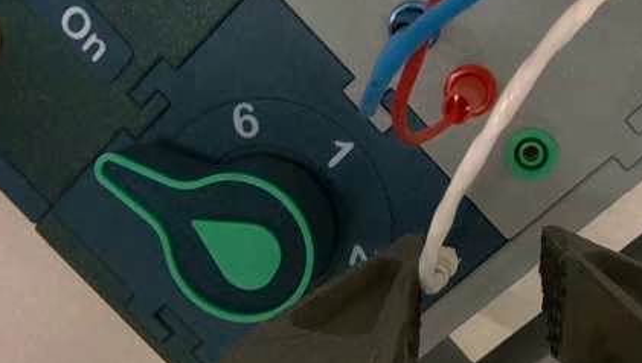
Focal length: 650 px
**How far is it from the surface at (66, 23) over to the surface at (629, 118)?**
In the real scene, the surface at (66, 23) and the surface at (629, 118) are separated by 16.1 cm, point to point.

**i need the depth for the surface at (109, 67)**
Looking through the camera, the surface at (109, 67) is about 20.1 cm away.

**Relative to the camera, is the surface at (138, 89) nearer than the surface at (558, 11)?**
no

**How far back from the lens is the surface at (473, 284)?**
The surface at (473, 284) sits 18.4 cm from the camera.

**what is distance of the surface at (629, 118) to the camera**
By my estimate, the surface at (629, 118) is 15.7 cm from the camera.

